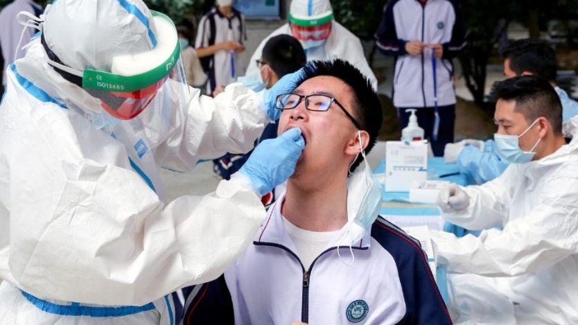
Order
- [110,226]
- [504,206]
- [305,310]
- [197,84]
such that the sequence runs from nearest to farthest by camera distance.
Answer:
[110,226] < [305,310] < [504,206] < [197,84]

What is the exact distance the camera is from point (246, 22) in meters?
7.25

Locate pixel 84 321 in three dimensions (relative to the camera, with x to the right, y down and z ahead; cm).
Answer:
(-44, 34, 163)

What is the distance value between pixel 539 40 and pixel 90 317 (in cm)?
300

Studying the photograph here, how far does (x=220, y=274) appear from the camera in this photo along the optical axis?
1577mm

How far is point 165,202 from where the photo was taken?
6.33 ft

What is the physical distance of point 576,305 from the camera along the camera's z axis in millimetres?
2386

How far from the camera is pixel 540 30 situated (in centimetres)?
874

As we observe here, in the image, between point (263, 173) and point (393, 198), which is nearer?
point (263, 173)

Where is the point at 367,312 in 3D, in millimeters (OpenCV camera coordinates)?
(180, 344, 1735)

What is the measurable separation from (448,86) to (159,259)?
3936 millimetres

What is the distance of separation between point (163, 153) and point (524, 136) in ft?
4.05

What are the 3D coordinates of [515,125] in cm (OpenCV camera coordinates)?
(77, -13, 257)

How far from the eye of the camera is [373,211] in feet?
5.78

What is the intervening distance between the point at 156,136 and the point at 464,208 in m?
1.27

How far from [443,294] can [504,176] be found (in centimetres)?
74

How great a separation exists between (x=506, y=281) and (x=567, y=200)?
47cm

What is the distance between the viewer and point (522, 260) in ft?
7.38

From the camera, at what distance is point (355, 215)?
1759 millimetres

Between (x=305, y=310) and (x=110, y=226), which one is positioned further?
(x=305, y=310)

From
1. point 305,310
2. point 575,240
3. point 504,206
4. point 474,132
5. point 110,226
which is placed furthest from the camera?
point 474,132

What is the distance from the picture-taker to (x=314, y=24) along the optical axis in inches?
183

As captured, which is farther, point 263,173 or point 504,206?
point 504,206
